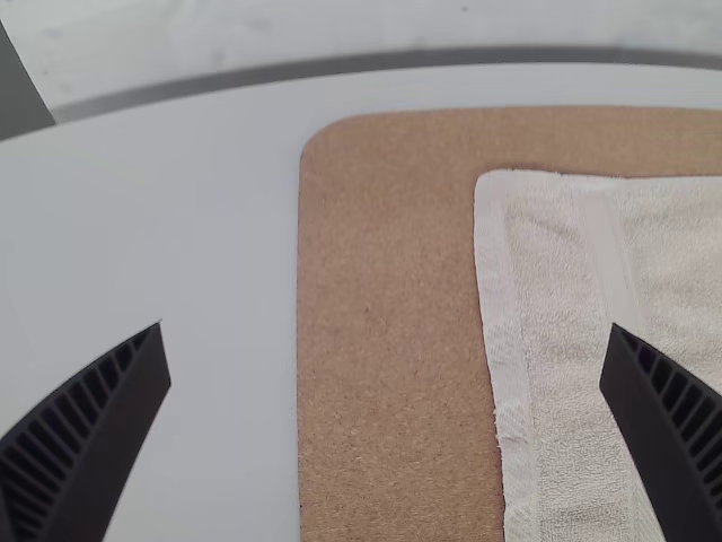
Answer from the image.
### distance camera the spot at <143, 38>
Approx. 656 millimeters.

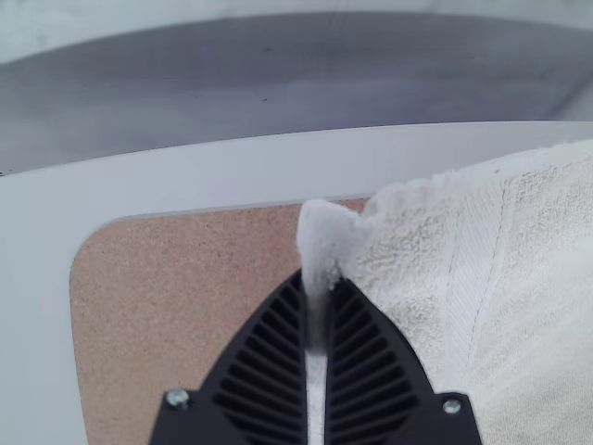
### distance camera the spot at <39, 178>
Approx. 293 millimeters.

